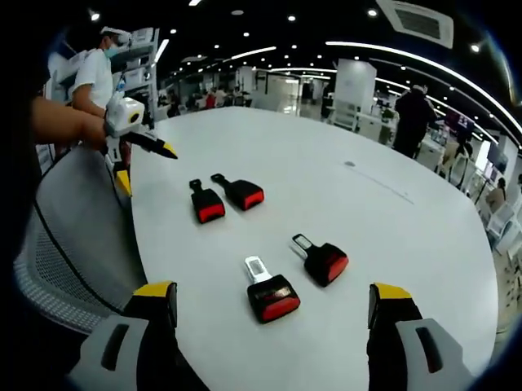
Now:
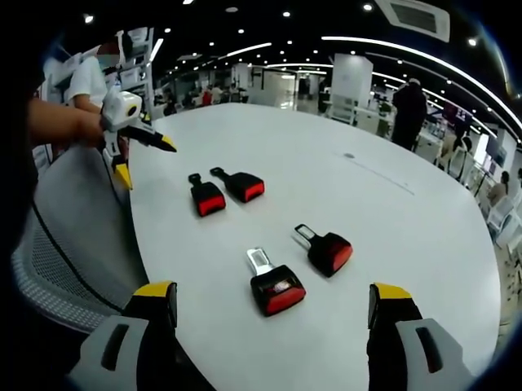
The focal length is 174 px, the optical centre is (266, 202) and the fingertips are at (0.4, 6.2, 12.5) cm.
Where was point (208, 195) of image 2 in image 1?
[208, 203]
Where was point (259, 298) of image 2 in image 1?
[256, 306]
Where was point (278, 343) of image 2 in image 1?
[273, 349]
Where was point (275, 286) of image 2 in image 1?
[271, 295]
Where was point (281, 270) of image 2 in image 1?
[277, 280]
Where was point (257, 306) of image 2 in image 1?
[253, 314]
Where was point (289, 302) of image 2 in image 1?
[284, 311]
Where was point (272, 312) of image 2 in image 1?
[267, 319]
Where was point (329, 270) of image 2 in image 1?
[324, 280]
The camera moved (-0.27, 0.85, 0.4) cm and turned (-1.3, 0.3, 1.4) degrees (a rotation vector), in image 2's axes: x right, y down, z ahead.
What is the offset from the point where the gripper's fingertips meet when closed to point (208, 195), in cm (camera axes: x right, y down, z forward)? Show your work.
Match in image 1: (208, 203)
Lens distortion: small
Corrected for the turn = (208, 203) rotated by (1.3, -0.3, -1.4) degrees = (207, 200)
Disparity in y = 200 − 195 = 5 px, too small to triangulate
Depth ≈ 28.2 cm
Right of the camera ≈ -9.7 cm
Down from the camera ≈ -1.1 cm
From the fingertips = (right, down, depth) − fingertips = (-9.7, -1.1, 28.2) − (0.4, 6.2, 12.5) = (-10.1, -7.3, 15.7) cm
If I closed now, would that point be between the fingertips? no
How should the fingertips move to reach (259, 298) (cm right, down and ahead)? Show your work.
Match in image 1: (256, 306)
Lens distortion: too large to triangulate
Depth ≈ 16.5 cm
Right of the camera ≈ -0.7 cm
Down from the camera ≈ 10.3 cm
From the fingertips = (right, down, depth) − fingertips = (-0.7, 10.3, 16.5) − (0.4, 6.2, 12.5) = (-1.1, 4.1, 4.0) cm
If I closed now, would that point be between the fingertips? no
